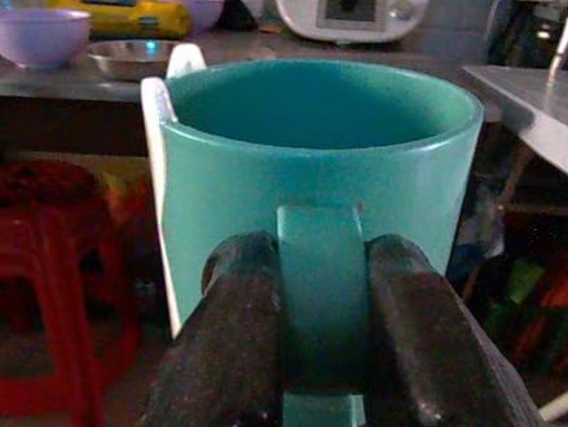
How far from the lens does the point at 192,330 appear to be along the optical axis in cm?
6.7

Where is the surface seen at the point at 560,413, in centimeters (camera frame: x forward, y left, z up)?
(82.4, -42.5, -30.8)

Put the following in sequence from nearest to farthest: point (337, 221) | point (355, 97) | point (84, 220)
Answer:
point (337, 221) → point (355, 97) → point (84, 220)

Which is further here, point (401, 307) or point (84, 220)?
point (84, 220)

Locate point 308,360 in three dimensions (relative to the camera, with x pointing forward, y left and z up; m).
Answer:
(0.078, -0.003, -0.022)

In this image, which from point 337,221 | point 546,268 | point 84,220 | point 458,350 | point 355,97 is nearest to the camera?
point 458,350

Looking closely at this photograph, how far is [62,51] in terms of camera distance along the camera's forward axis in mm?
663

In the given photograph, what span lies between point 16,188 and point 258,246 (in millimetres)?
967

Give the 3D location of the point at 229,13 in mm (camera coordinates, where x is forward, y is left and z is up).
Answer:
(1102, 116, 416)

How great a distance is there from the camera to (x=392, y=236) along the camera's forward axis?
9.5 centimetres

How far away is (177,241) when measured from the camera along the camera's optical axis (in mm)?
121

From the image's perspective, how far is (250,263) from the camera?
0.262ft

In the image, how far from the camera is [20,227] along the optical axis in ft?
2.784

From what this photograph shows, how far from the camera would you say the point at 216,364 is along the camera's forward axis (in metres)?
0.060

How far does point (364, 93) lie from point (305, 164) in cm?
8.9

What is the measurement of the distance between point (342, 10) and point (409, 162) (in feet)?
3.010

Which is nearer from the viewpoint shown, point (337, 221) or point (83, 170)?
point (337, 221)

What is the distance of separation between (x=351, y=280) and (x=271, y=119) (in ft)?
0.348

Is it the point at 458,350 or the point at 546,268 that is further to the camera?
the point at 546,268

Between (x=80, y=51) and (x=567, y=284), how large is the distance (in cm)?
97.6

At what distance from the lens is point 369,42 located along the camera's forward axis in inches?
36.55

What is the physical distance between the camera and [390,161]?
94mm

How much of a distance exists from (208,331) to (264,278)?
0.044 feet
